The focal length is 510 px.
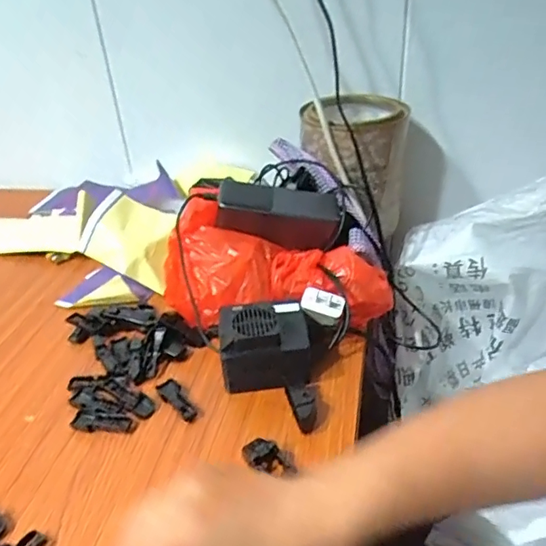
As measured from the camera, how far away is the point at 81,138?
2.683 ft

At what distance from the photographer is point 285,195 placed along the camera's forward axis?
560 millimetres

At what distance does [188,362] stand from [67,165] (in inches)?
20.61

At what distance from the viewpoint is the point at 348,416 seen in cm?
42.3

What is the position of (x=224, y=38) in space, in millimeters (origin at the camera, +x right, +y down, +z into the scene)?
(-58, -278, 608)

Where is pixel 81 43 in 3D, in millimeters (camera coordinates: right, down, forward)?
(-267, -320, 718)

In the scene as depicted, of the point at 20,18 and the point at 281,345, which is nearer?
the point at 281,345

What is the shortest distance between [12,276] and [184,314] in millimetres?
272

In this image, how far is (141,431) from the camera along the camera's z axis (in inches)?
16.64

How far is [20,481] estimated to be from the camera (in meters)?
0.391

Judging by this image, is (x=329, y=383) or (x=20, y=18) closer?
(x=329, y=383)

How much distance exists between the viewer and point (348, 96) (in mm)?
670

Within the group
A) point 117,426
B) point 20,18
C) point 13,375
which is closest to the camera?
point 117,426

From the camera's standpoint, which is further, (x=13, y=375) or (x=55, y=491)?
(x=13, y=375)

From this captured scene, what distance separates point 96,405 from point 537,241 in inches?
20.76

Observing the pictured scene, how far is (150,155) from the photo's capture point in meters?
0.774

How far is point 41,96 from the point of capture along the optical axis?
0.799 metres

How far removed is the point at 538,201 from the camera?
614mm

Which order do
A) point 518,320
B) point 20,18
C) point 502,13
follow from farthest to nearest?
point 20,18, point 518,320, point 502,13

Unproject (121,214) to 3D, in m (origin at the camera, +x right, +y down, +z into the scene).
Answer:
(-0.168, -0.065, 0.572)

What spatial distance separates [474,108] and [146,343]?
17.55 inches

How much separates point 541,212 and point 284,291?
0.340 m

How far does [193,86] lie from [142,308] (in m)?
0.324
